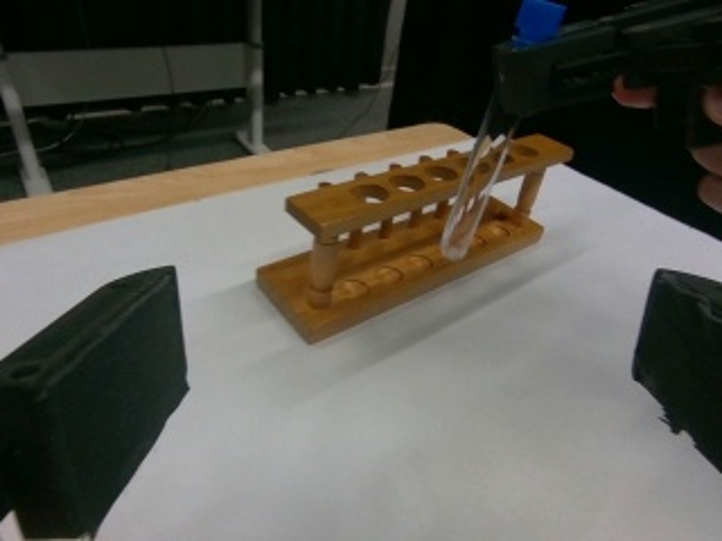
Out of the spot at (411,280) and the spot at (307,127), closest to the camera is the spot at (411,280).
Measured from the camera, the spot at (513,188) is 50.5 cm away.
When the spot at (75,95) and the spot at (504,357) are compared by distance to the camera, the closer is the spot at (504,357).
The camera depth at the spot at (346,273) is 33.5 cm.
The distance from the camera to the spot at (504,68) is 18.5 cm.
The spot at (75,95) lies at a distance from the spot at (504,68) of about 167.4 cm.
